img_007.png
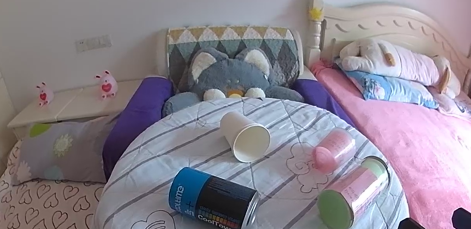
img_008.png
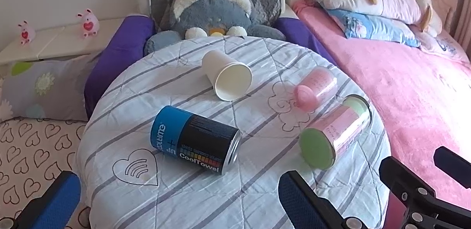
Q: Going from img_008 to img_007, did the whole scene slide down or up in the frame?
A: Down
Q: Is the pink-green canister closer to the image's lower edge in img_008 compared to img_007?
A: No
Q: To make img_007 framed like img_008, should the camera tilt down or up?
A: Down
